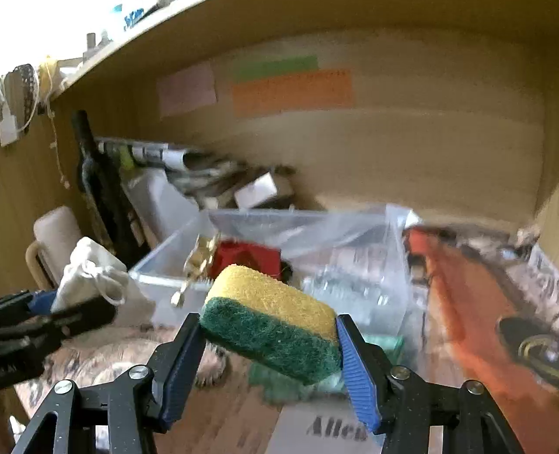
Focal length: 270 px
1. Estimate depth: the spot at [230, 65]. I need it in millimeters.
402 millimeters.
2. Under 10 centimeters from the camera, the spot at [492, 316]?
Nope.
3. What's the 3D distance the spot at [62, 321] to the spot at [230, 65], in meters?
Straight line: 0.445 meters.
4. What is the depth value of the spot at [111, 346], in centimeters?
Estimated at 24.1 centimeters.
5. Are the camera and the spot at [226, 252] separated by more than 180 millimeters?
Yep.
